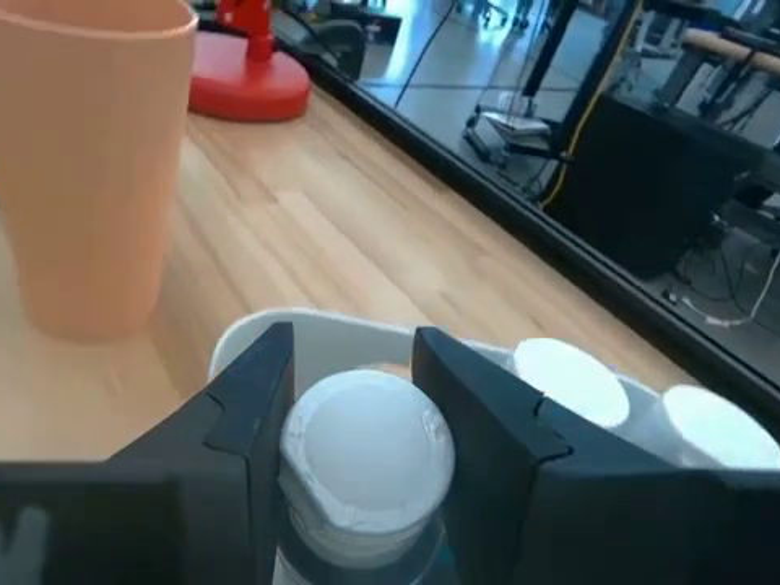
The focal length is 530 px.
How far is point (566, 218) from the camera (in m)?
2.300
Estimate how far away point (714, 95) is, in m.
2.126
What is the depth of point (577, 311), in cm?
33.3
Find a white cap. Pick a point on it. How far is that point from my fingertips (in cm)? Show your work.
Where the fingertips would meet: pixel (365, 384), depth ≈ 10.9 cm
White cap: pixel (368, 439), depth ≈ 8.2 cm
Forward = object depth − fingertip depth = 8.2 − 10.9 = -2.7 cm
Right of the fingertips ≈ -0.2 cm
Down from the fingertips ≈ 0.4 cm
Straight-line distance = √(forward² + right² + down²) = √((-2.7)² + (-0.2)² + 0.4²) = 2.7 cm
